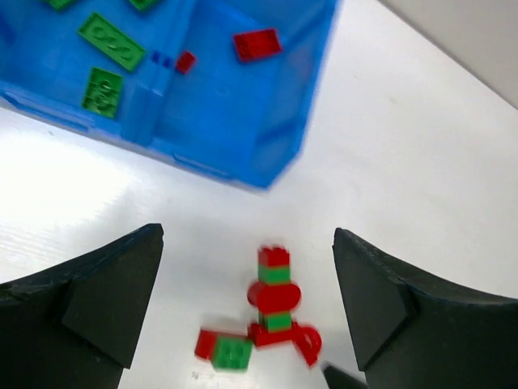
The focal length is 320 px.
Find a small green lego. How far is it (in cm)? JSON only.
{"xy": [279, 322], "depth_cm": 39.3}
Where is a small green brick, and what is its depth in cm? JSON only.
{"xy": [232, 352], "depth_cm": 36.2}
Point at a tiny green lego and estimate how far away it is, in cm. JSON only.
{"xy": [95, 30], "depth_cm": 33.9}
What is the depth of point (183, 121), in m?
0.381
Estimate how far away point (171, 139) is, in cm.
37.5
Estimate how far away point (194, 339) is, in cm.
38.1
